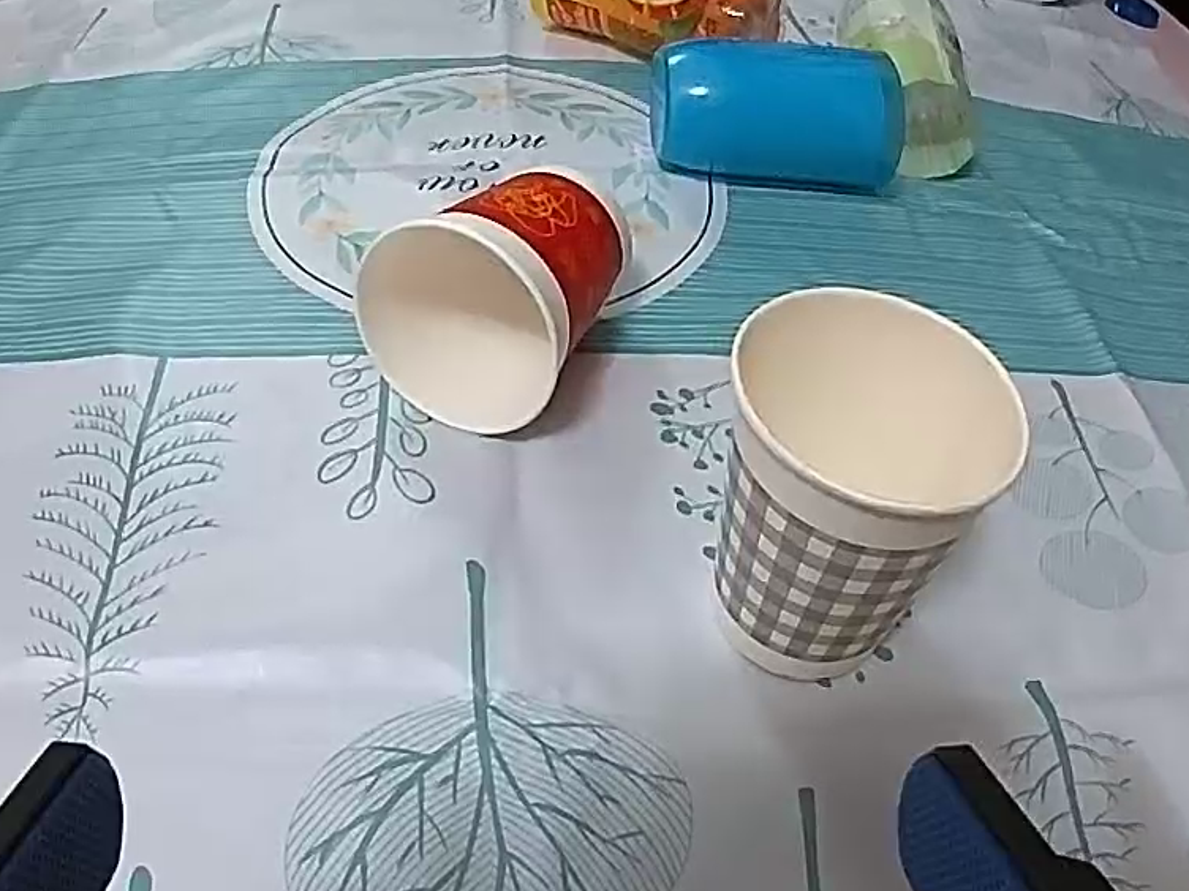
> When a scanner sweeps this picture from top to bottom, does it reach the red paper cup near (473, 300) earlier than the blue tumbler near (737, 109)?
no
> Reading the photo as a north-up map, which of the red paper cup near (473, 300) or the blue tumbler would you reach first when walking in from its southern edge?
the red paper cup
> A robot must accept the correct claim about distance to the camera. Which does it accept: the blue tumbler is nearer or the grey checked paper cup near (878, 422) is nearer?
the grey checked paper cup is nearer
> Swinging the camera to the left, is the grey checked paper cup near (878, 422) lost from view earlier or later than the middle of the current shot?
earlier
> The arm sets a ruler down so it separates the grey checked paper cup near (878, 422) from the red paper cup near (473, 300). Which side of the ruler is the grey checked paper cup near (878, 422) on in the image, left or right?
right
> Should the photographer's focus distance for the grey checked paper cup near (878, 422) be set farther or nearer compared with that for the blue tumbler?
nearer
